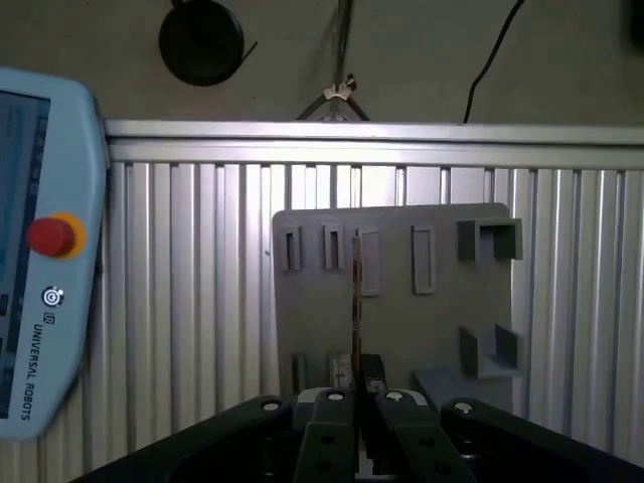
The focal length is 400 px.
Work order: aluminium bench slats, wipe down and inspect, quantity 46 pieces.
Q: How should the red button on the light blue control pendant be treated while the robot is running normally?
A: Press it only to stop the robot
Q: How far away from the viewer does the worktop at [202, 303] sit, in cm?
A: roughly 35 cm
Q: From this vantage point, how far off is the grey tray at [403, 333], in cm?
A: roughly 35 cm
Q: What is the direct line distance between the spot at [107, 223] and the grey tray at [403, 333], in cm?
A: roughly 27 cm
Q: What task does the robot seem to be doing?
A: It seems to be using its gripper to handle a thin part over a grey board with slots and holders.
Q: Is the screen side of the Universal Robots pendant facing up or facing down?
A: Facing up
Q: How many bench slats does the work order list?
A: 46 pieces
